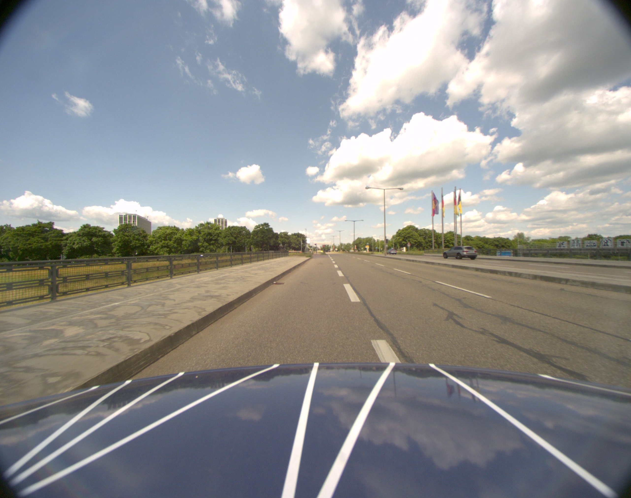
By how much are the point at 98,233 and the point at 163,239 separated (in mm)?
21104

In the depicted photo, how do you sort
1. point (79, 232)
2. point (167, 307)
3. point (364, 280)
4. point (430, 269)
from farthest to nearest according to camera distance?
point (79, 232) → point (430, 269) → point (364, 280) → point (167, 307)

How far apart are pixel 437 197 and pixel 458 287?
2754 inches

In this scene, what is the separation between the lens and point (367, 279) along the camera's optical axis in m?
11.3

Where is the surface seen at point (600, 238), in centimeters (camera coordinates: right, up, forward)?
(4967, 180, 3881)

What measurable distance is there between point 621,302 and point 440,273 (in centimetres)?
723

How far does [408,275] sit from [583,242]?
5194 cm

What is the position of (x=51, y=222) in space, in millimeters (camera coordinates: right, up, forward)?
(-83177, 8409, 71440)

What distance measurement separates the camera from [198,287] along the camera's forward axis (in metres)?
8.76

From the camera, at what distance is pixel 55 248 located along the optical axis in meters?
70.4

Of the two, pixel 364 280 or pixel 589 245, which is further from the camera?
pixel 589 245

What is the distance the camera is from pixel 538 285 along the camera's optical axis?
8.32 m

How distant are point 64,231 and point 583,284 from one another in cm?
11044

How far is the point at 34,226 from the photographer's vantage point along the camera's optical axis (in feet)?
225

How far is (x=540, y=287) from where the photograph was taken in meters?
7.96

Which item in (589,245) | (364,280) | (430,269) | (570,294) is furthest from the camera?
(589,245)

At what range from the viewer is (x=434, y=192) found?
70.0 metres

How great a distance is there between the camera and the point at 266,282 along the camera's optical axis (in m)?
10.1

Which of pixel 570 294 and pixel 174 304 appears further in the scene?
pixel 570 294

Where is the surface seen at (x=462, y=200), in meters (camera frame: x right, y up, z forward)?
(45.04, 14.75, 68.40)

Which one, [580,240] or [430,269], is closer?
[430,269]

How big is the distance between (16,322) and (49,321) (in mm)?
561

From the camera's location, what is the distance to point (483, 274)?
448 inches
